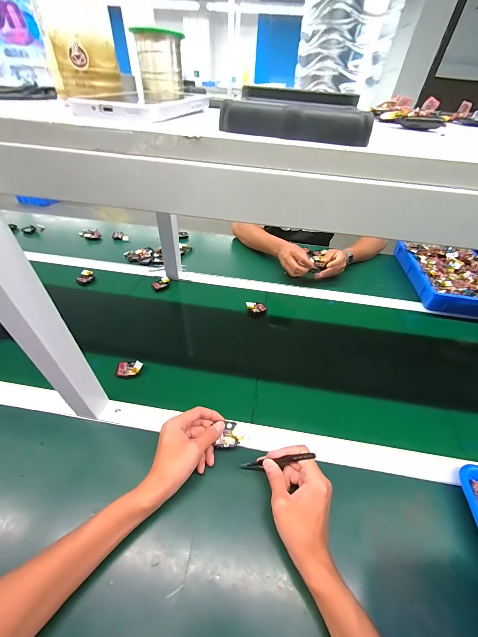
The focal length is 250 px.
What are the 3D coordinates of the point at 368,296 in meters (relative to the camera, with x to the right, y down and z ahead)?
(0.384, -0.066, 0.751)

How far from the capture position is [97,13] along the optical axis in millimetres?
229

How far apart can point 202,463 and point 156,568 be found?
0.124 meters

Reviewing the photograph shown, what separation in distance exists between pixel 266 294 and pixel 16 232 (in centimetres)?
91.0

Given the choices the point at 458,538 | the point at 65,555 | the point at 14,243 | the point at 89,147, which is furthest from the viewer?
the point at 458,538

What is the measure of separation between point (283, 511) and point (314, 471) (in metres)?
0.061

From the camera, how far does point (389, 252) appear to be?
37.22 inches

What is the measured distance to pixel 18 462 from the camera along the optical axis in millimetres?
396

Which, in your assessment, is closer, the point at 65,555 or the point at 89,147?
the point at 89,147

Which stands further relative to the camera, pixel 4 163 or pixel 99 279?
pixel 99 279

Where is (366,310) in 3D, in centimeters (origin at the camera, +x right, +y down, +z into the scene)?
(35.4, -2.3, 70.0)

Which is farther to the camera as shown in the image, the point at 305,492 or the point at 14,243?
the point at 305,492

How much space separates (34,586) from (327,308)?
0.724 meters

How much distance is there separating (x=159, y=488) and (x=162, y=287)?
51.1 centimetres

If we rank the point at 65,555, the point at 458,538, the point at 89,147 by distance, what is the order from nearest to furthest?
the point at 89,147 → the point at 65,555 → the point at 458,538

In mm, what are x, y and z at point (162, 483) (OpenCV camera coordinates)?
(-100, 216, 331)

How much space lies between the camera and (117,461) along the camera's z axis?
40.6 cm

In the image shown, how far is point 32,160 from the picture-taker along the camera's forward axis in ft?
0.722

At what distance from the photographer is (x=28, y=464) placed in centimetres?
39.3

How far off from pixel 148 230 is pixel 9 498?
895 mm

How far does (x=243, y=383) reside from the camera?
20.08 inches

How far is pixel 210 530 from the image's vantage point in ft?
1.126

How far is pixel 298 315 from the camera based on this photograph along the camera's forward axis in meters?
0.739
